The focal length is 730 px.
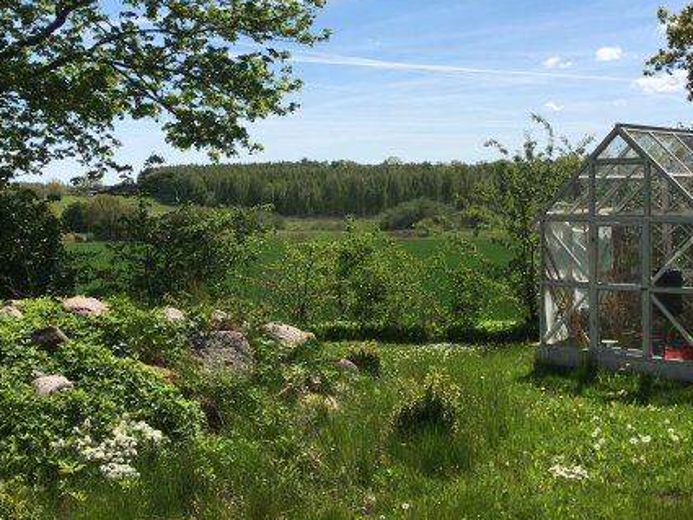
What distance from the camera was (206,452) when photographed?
6369 millimetres

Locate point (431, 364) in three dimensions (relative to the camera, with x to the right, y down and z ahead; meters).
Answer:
(1.07, 1.29, 9.15)

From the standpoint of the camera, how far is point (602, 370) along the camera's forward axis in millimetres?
11192

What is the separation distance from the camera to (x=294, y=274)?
1968cm

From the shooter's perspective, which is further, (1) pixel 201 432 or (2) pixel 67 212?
(2) pixel 67 212

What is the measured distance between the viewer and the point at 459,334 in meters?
18.0

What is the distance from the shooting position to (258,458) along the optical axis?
20.1ft

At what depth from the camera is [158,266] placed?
15.4 m

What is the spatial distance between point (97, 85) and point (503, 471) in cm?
1217

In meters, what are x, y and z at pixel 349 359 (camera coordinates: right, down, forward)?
(0.06, 1.51, 11.28)

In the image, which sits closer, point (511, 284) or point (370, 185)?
point (511, 284)

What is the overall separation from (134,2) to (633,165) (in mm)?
11571

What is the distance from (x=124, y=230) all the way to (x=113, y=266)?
79 centimetres

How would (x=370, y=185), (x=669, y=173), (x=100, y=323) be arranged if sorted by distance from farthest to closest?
(x=370, y=185), (x=669, y=173), (x=100, y=323)

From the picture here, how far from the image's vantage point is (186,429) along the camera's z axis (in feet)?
23.6

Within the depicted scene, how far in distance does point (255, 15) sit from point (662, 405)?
12072 millimetres

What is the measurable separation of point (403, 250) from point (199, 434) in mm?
13187

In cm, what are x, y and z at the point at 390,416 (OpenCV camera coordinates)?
(44, 154, 731)

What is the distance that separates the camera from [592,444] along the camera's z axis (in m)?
7.32

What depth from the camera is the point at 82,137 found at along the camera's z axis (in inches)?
666

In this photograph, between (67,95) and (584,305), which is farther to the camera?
(67,95)

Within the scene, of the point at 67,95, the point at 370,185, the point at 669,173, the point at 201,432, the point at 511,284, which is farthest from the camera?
the point at 370,185

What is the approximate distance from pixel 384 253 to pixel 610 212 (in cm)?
832
